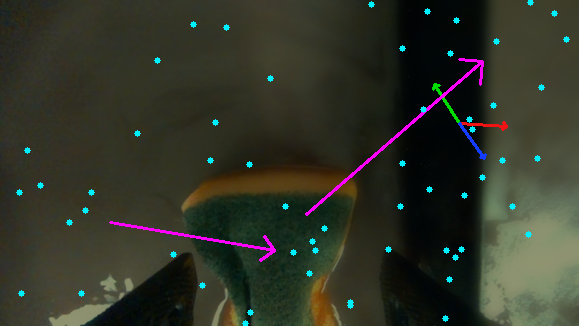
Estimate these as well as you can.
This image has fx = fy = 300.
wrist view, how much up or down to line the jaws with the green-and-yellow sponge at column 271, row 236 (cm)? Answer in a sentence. In the gripper frame, the vertical correction needed to align with the green-and-yellow sponge at column 271, row 236 is 0.8 cm up.
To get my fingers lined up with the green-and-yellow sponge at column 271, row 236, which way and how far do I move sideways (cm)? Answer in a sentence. The lateral move that lines the hand up with the green-and-yellow sponge at column 271, row 236 is 0.6 cm to the left.
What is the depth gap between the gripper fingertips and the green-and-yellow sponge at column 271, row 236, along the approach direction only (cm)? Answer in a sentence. Measured along the approach axis, the fingertips are short of the green-and-yellow sponge at column 271, row 236 by 0.6 cm.
